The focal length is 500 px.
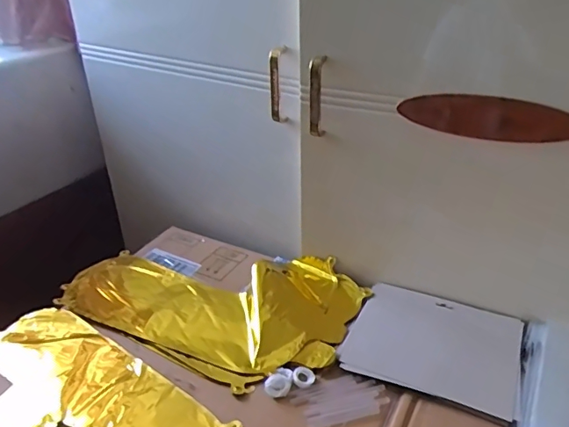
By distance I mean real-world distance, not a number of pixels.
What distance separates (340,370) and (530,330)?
0.253m

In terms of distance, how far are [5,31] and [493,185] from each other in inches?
45.78

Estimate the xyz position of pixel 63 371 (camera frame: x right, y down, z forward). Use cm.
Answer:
(-26.7, 19.1, 59.9)

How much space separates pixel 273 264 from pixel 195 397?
278 millimetres

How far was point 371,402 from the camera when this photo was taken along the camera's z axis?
55.4 cm

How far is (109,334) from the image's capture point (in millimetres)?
667

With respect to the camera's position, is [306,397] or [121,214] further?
[121,214]

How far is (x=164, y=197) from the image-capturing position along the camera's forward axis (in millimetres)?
1236

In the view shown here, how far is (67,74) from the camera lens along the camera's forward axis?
1038 mm

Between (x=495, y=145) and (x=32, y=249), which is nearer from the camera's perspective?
(x=495, y=145)

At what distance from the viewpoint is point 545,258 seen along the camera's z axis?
25.21 inches

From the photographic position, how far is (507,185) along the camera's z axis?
0.644 meters

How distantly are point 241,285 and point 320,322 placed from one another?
0.154 m

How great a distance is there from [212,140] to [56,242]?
1.562ft

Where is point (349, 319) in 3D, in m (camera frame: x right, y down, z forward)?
(0.089, 0.144, 0.672)

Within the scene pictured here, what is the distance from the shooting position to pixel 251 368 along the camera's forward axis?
0.597 meters

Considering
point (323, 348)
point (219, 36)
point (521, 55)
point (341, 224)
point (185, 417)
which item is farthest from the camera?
point (219, 36)

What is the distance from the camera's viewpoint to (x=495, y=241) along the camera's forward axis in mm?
667

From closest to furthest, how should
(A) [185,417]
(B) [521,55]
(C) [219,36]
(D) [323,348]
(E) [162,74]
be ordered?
(A) [185,417] → (D) [323,348] → (E) [162,74] → (B) [521,55] → (C) [219,36]

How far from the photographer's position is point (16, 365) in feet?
1.981

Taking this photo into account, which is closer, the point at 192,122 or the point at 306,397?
the point at 306,397

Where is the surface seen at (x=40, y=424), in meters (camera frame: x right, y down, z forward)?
(-0.261, 0.227, 0.532)

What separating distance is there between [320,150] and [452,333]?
0.298 meters
